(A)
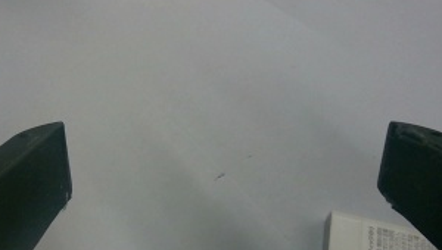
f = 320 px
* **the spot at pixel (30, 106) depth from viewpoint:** 20 cm
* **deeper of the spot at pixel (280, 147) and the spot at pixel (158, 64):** The spot at pixel (158, 64)
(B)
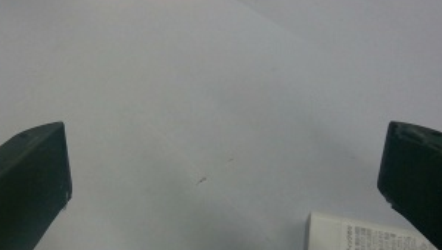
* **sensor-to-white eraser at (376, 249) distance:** 13 cm
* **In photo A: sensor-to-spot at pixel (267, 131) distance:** 18 cm
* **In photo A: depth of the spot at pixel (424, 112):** 18 cm
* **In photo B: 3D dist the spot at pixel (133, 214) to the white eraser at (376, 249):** 11 cm
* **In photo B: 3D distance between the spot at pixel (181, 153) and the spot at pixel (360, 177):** 9 cm
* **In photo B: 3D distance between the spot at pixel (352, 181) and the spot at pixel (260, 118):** 6 cm
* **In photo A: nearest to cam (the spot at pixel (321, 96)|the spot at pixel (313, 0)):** The spot at pixel (321, 96)
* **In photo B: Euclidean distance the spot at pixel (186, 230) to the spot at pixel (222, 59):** 11 cm
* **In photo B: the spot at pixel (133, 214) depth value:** 16 cm
